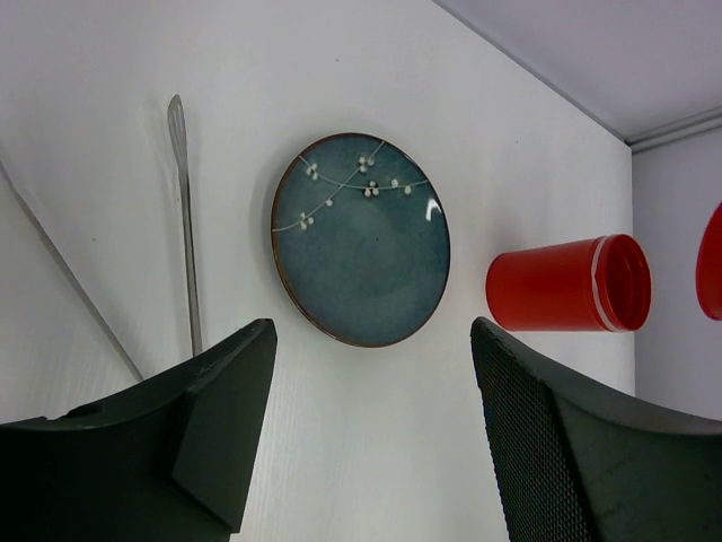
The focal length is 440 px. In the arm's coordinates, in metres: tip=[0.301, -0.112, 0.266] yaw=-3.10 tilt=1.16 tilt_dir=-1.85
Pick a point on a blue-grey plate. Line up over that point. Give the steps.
Blue-grey plate: pixel (359, 230)
Going straight down, the gripper lands at: (187, 343)
Gap right in the picture ≈ 0.156 m
Gap up in the picture ≈ 0.115 m
Picture right, in the arm's axes = (cos(yaw), sin(yaw)) = (cos(-3.10), sin(-3.10)) = (-0.999, -0.042)
Picture up, in the arm's axes = (-sin(yaw), cos(yaw)) = (0.042, -0.999)
Move = gap right · picture right + gap up · picture up = 0.156 · (-0.999, -0.042) + 0.115 · (0.042, -0.999) = (-0.151, -0.121) m
Target = tip + move = (0.301, -0.112) + (-0.151, -0.121) = (0.150, -0.233) m
Distance to move = √((-0.151)² + (-0.121)²) = 0.193 m
Already lined up (within 0.02 m)? 0.193 ≥ 0.02, so no
